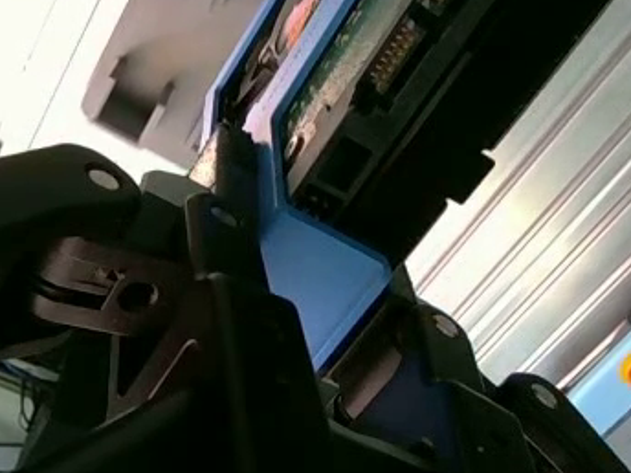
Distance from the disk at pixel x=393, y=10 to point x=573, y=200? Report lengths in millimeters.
Approx. 437mm.
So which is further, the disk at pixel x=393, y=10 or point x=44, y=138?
Point x=44, y=138.
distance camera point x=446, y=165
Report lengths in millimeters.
Approx. 128mm.
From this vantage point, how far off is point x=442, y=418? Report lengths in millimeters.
Approx. 101mm.
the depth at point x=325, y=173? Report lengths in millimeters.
Approx. 129mm.
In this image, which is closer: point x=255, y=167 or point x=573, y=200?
Point x=255, y=167.
